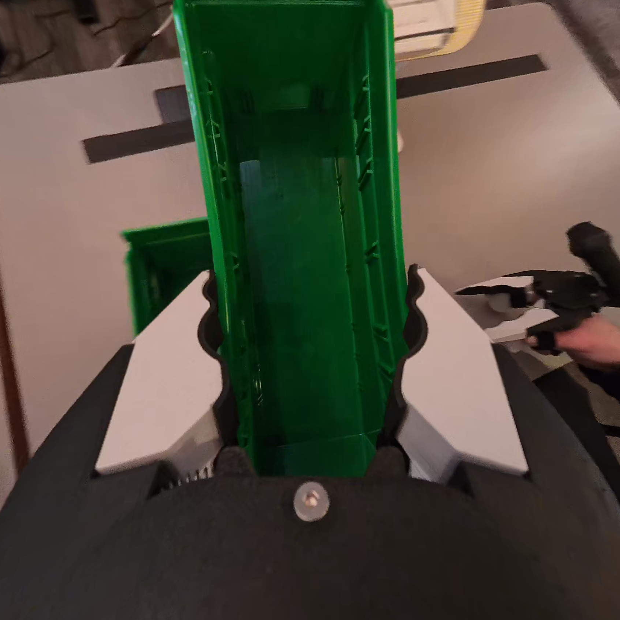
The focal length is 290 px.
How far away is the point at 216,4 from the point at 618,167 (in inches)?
32.73

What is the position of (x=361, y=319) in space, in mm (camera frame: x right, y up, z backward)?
(36, -6, -203)

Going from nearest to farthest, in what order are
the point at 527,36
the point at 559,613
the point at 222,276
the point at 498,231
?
the point at 559,613 < the point at 222,276 < the point at 498,231 < the point at 527,36

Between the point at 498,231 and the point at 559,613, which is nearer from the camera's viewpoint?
the point at 559,613

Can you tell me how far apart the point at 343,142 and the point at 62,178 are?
48.7 cm

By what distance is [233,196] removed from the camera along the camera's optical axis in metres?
0.179

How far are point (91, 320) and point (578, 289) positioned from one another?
650 mm

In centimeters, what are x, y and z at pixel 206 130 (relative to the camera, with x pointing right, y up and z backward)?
(-4.9, 8.5, -13.6)

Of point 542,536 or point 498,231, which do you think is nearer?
point 542,536

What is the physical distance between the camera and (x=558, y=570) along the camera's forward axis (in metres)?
0.046

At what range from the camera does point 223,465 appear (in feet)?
0.193

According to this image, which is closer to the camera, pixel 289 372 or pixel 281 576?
pixel 281 576

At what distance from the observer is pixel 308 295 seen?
0.219 m

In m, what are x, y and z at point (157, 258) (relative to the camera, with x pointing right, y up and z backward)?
(-0.186, 0.063, -0.358)

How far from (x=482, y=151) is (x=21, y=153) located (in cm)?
80.1

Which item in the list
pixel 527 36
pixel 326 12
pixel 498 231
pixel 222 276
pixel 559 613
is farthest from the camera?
pixel 527 36

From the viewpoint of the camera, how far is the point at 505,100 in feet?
1.957

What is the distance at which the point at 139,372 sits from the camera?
7.9 cm

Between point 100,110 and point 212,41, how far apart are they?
0.470 m

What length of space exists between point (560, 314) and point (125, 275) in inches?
23.21

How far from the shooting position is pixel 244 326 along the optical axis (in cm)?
17.5

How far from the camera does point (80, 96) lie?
0.487 m

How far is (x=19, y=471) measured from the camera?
37.1 centimetres
